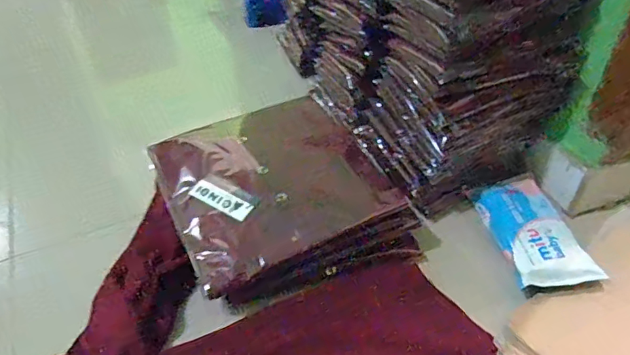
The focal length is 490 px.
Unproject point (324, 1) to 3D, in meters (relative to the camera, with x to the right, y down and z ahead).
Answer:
(0.016, -0.303, 0.851)

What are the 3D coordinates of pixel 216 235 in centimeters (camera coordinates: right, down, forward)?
(-12.0, 7.0, 60.0)

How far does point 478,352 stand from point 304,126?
37.0 cm

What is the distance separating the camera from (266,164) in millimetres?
661

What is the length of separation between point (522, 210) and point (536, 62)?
196 millimetres

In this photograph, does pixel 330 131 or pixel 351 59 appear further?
pixel 351 59

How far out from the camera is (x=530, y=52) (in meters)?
0.63

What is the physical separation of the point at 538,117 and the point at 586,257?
19.4 cm

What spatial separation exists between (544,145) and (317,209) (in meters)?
0.33

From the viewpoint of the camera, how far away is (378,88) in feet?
2.41

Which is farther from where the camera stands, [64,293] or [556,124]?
[64,293]

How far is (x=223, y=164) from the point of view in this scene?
2.160ft

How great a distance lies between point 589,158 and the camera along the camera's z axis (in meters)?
0.68

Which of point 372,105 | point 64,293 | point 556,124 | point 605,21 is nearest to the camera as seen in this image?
point 605,21

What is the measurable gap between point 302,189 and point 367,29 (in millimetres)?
280

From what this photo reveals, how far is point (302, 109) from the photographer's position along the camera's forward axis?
2.475 ft

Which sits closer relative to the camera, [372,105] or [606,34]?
[606,34]

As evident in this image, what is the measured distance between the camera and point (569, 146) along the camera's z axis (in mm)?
678

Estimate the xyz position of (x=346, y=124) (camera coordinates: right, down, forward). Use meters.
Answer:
(0.052, -0.086, 0.808)

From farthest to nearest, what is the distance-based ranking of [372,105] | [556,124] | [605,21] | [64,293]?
[64,293], [372,105], [556,124], [605,21]

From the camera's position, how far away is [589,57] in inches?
24.14

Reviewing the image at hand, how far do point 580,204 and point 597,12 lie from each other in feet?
0.86

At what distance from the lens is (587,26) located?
0.59m
